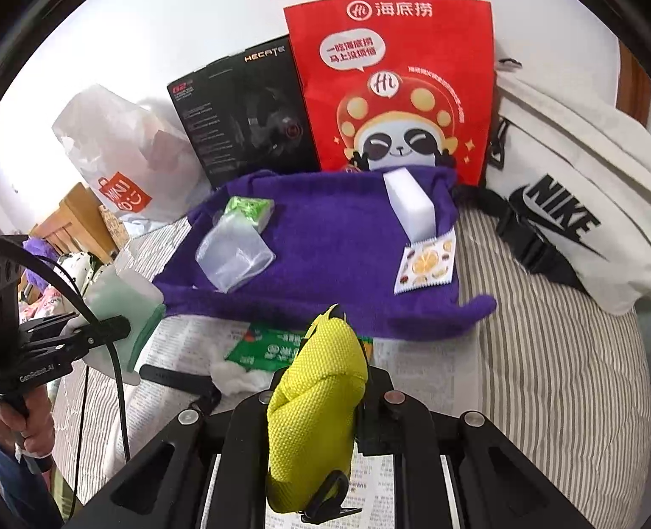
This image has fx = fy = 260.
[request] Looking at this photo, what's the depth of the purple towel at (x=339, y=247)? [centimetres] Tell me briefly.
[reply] 29.9 cm, roughly.
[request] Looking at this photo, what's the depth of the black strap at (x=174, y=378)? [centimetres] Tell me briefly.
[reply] 23.0 cm, roughly.
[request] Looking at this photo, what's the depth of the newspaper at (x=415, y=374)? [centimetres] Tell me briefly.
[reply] 19.4 cm, roughly.
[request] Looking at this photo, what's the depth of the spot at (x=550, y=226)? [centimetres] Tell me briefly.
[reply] 21.0 cm, roughly.
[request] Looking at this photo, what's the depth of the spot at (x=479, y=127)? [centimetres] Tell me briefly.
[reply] 24.0 cm, roughly.
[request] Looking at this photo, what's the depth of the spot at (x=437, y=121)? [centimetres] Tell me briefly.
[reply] 25.4 cm, roughly.
